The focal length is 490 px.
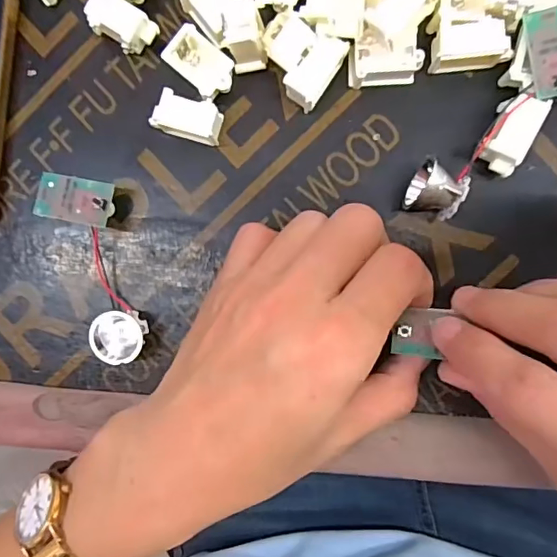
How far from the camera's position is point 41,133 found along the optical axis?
22.1 cm

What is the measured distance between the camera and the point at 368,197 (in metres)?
0.220

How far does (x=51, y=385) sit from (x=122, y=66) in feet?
0.489

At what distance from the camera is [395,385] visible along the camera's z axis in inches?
7.74

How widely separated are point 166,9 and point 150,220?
0.093 m

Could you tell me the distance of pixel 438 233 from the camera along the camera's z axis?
22.0 centimetres

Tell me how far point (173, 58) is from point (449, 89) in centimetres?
11.7

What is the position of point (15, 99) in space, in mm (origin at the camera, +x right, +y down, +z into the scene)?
(-121, -82, 220)

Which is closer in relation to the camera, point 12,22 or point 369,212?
point 369,212

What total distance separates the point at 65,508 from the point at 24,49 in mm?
201

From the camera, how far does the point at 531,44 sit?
0.201m

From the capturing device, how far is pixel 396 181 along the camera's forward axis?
8.67 inches

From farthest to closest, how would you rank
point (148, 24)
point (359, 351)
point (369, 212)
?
1. point (148, 24)
2. point (369, 212)
3. point (359, 351)

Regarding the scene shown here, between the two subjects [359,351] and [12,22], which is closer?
[359,351]

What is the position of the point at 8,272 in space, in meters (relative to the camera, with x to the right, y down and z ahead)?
(-0.127, -0.003, 0.221)

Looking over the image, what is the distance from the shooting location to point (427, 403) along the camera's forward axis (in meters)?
0.221

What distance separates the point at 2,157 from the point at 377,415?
198 millimetres

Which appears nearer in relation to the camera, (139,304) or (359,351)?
(359,351)

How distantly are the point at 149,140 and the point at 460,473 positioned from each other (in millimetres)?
196

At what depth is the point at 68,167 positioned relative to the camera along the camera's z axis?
22.2cm

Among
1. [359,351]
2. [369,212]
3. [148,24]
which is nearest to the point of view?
[359,351]

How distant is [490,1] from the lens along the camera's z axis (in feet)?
0.655

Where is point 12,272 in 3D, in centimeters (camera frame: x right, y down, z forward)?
(-12.5, -0.3, 22.1)
